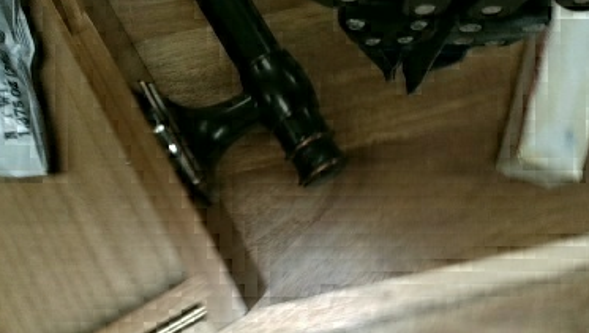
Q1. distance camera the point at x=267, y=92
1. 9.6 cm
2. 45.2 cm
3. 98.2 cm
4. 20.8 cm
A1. 4

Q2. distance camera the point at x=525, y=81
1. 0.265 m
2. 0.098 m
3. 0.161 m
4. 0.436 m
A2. 1

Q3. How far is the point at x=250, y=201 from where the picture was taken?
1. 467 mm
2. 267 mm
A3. 2

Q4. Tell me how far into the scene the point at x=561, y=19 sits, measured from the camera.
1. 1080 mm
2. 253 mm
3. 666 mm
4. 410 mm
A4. 2

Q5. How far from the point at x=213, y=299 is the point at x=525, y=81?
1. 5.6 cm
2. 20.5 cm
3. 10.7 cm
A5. 2

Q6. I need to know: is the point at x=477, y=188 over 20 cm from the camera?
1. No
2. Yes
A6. 2

